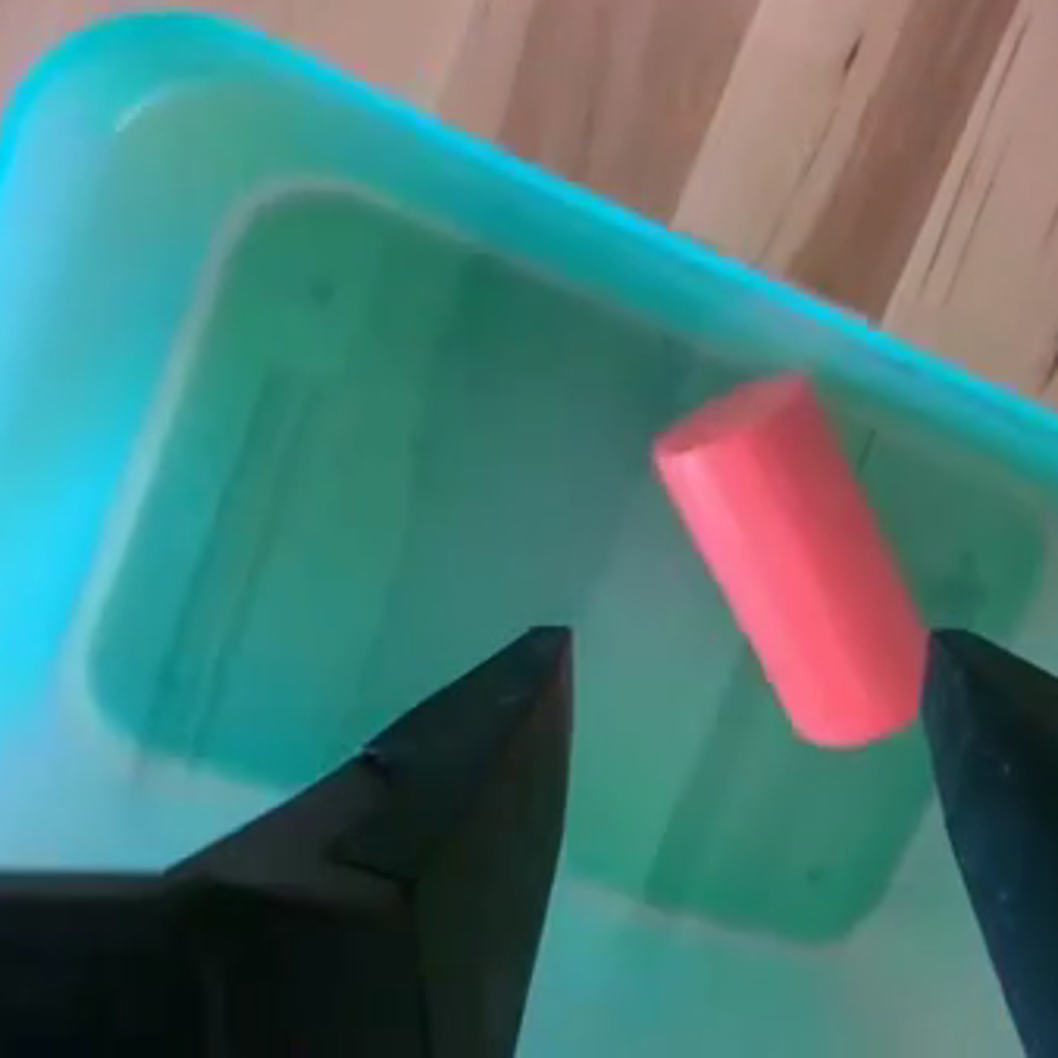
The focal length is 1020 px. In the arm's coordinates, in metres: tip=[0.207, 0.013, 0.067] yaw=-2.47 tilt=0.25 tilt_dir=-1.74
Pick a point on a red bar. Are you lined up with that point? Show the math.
Red bar: at (796, 558)
Where the gripper would land: (645, 522)
Gap right in the picture ≈ 0.021 m
Gap up in the picture ≈ -0.001 m
Picture right, in the arm's axes = (cos(yaw), sin(yaw)) = (cos(-2.47), sin(-2.47)) = (-0.783, -0.622)
Picture up, in the arm's axes = (-sin(yaw), cos(yaw)) = (0.622, -0.783)
Move = gap right * picture right + gap up * picture up = 0.021 * (-0.783, -0.622) + (-0.001) * (0.622, -0.783) = (-0.017, -0.012) m
New position = tip + move = (0.207, 0.013) + (-0.017, -0.012) = (0.190, 0.001) m
Distance to move = sqrt((-0.017)^2 + (-0.012)^2) = 0.021 m
Lined up (within 0.02 m)? 0.021 >= 0.02, so no
